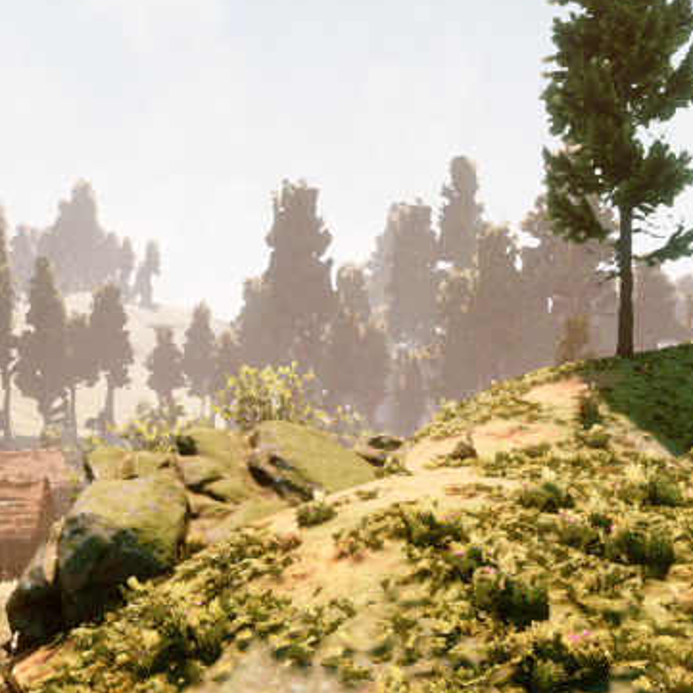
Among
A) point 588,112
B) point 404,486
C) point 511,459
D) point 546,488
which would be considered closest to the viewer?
point 546,488

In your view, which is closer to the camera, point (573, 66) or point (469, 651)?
point (469, 651)

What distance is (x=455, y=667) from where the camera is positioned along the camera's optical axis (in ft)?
14.9

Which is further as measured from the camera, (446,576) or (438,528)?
(438,528)

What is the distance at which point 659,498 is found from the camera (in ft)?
26.6

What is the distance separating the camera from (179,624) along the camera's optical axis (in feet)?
18.2

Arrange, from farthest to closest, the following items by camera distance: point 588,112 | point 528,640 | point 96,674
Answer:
point 588,112 → point 96,674 → point 528,640

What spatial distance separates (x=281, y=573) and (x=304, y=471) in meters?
4.83

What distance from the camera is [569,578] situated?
5346 mm

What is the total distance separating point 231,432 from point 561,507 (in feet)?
25.1

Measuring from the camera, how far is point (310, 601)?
19.1 ft

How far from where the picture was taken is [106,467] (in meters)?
9.99

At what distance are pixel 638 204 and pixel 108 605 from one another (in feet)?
61.3

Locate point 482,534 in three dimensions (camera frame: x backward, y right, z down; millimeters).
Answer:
(-6584, 1516, 2120)

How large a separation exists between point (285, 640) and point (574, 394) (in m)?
12.5

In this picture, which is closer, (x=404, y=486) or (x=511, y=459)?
(x=404, y=486)

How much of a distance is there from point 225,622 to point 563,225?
18797 millimetres

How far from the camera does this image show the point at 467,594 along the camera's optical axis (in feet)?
17.8

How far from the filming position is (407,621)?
5103mm

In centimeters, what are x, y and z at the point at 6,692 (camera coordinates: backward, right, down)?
(-596, -363, 369)

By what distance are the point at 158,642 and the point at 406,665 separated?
8.47 feet

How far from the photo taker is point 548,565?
19.1ft

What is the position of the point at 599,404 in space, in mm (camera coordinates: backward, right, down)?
(-15339, 6300, 1549)
